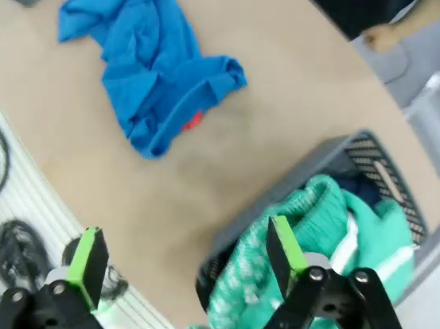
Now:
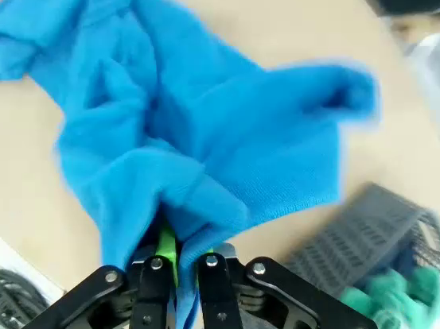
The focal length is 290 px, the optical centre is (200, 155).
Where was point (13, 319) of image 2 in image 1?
[12, 271]
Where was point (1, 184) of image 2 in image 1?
[46, 114]
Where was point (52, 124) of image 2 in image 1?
[95, 72]
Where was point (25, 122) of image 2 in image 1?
[77, 70]
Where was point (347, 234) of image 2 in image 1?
[303, 168]
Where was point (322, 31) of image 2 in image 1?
[282, 23]
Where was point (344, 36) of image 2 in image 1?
[299, 27]
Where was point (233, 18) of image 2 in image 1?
[221, 14]
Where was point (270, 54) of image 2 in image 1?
[245, 36]
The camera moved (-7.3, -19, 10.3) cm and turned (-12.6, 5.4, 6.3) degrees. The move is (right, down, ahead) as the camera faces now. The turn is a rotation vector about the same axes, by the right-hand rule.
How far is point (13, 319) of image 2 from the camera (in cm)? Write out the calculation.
In image 1: (12, 271)
Lens distortion: too large to triangulate
Estimated depth ≈ 56.2 cm
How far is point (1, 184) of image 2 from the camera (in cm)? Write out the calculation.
In image 1: (46, 114)
Lens distortion: too large to triangulate
Estimated depth ≈ 34.4 cm
